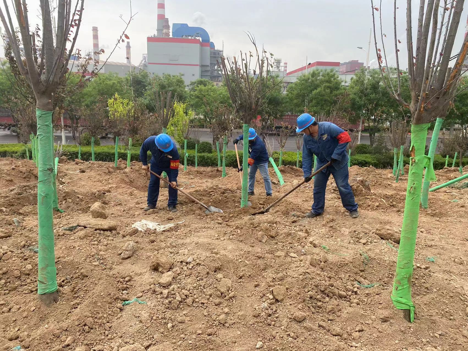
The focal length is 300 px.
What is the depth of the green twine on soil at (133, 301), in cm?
294.3
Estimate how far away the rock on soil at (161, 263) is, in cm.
340.4
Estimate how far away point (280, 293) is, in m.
3.012
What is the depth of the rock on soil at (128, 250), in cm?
372.3
